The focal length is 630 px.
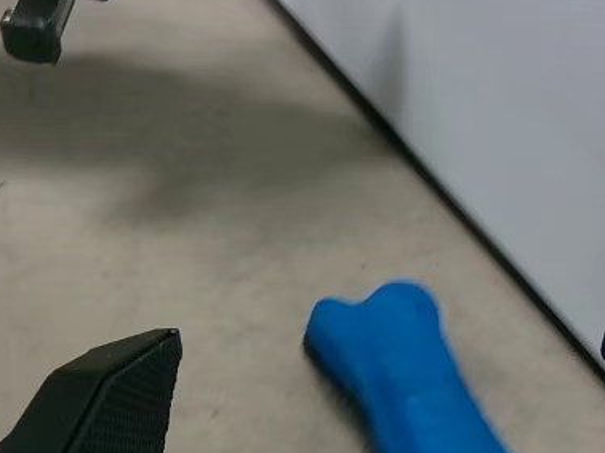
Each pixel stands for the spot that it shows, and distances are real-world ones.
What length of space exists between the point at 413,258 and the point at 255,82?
11.0 centimetres

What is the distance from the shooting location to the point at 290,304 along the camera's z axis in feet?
0.63

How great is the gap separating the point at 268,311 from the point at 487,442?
0.07 m

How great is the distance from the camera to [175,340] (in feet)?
0.33

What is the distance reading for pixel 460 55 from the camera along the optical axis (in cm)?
22.2

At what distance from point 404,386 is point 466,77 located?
0.12 metres

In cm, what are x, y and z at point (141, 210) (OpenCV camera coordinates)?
(-5.2, -0.5, 21.0)

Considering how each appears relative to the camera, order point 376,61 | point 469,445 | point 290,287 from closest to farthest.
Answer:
point 469,445
point 290,287
point 376,61

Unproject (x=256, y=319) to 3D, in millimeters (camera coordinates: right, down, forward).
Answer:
(-13, 28, 186)

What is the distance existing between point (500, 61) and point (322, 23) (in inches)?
3.92

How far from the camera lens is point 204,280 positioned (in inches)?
7.58

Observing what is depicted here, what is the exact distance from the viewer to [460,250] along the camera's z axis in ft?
0.73

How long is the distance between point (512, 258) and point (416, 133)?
6.2 cm

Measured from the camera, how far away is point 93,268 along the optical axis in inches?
7.44

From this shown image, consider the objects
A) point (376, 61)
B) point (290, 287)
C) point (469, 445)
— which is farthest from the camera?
point (376, 61)

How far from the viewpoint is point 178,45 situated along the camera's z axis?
0.938 feet

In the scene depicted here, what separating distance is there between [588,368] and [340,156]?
0.390 ft

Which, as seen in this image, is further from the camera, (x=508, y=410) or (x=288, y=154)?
(x=288, y=154)

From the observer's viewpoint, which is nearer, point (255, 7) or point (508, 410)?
point (508, 410)

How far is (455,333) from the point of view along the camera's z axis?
7.64 inches

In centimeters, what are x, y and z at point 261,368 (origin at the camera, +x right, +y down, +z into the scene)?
(-1.1, 4.0, 17.4)

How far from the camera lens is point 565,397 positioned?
182 mm

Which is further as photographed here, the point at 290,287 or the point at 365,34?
the point at 365,34
